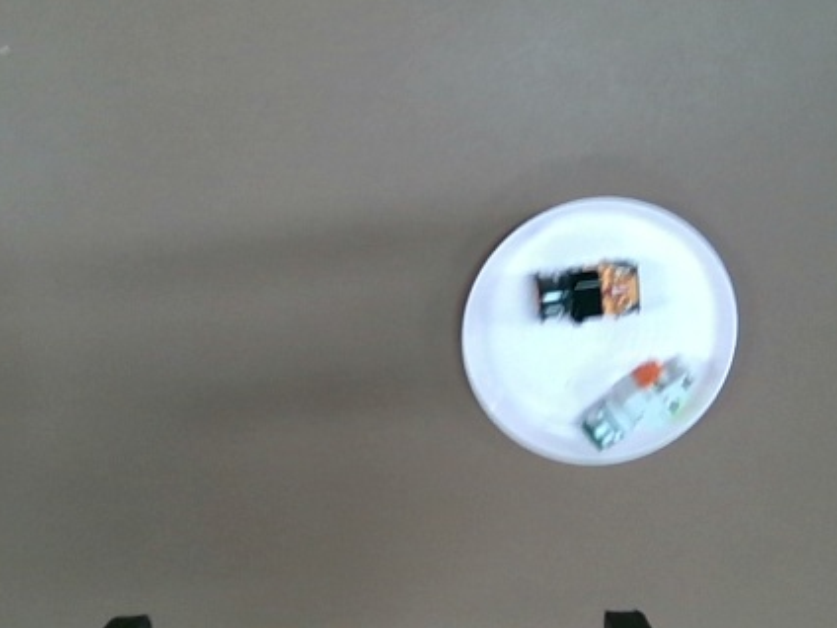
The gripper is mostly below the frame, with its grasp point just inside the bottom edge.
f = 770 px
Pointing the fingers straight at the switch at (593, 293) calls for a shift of 12.3 cm right and 5.6 cm up.
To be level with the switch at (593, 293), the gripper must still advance 35.2 cm.
